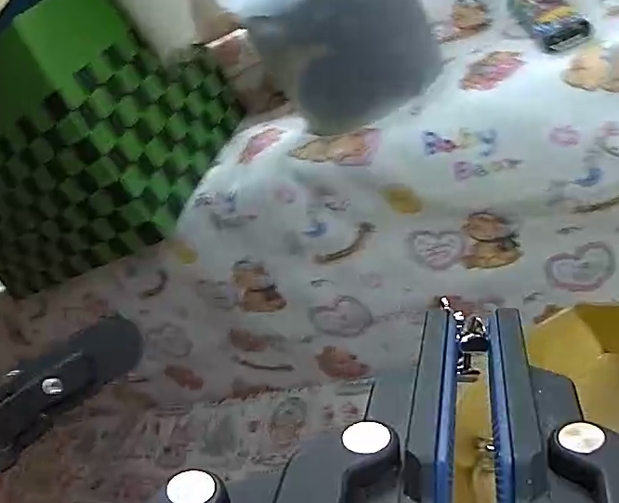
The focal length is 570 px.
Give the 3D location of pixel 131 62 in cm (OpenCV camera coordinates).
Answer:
(-10.1, -9.6, 28.7)

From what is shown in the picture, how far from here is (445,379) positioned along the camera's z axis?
99 mm

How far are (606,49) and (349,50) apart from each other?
11.0 cm

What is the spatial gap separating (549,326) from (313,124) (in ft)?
0.48

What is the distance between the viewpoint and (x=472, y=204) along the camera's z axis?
245mm

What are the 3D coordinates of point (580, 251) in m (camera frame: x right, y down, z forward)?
(0.129, 0.002, 0.251)

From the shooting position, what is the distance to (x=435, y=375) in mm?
101

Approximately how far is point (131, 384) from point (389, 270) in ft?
0.84

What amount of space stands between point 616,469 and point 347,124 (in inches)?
8.47

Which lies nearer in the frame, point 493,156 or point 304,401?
point 493,156

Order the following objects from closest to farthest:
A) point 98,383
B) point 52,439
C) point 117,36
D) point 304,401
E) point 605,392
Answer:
point 98,383 < point 605,392 < point 117,36 < point 304,401 < point 52,439

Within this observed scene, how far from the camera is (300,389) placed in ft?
1.23

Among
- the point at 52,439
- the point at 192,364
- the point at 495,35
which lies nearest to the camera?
the point at 495,35

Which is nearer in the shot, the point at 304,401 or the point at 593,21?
the point at 593,21

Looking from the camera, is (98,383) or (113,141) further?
(113,141)

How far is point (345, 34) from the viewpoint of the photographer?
0.23m

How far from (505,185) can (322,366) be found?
175 millimetres

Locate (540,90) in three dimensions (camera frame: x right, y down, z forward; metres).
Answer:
(0.089, -0.063, 0.204)

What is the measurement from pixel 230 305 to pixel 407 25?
186 mm

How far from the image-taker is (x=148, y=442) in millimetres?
409

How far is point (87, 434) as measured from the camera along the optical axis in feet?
1.54

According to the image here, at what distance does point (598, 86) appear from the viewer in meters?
0.19

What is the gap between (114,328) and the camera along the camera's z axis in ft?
0.61
